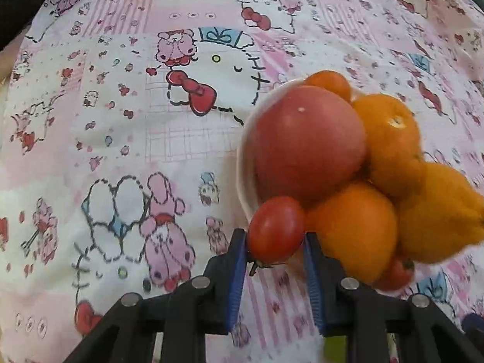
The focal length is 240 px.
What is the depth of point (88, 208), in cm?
13.6
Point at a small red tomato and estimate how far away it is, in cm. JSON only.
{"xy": [275, 232], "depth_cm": 10.5}
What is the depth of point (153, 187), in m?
0.161
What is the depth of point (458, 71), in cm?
39.5
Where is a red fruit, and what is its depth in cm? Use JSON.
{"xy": [310, 141], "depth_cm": 13.2}
